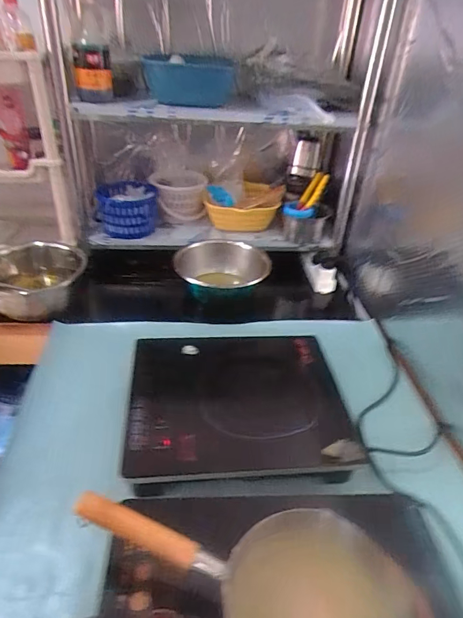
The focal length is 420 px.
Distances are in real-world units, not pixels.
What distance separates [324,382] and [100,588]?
49.0 centimetres

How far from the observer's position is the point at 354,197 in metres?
1.201

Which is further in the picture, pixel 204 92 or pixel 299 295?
pixel 299 295

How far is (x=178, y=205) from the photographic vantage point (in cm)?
130.1

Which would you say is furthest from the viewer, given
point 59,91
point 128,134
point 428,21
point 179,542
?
point 128,134

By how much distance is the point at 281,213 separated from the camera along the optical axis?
122.3 centimetres

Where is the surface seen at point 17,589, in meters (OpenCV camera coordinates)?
(-0.286, 0.374, 0.556)

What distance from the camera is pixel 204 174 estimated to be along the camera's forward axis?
140.9cm

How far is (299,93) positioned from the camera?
1.048 m

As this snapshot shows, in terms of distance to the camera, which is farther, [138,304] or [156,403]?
[138,304]

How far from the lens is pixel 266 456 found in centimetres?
65.2

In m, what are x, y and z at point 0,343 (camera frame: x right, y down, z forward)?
(-0.580, 0.086, 1.048)

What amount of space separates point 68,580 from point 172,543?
0.221m

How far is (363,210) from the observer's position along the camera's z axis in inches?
47.23

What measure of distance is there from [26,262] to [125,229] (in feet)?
0.922

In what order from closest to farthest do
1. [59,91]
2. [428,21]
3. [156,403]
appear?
[156,403] < [428,21] < [59,91]

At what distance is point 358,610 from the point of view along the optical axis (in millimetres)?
429

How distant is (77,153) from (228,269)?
0.521 metres

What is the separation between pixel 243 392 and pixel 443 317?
0.623 metres

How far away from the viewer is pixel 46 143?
1.068 m

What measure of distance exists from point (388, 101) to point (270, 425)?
859 mm

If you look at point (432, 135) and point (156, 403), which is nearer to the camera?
point (156, 403)

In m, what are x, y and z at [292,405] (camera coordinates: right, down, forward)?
(0.110, 0.174, 0.755)
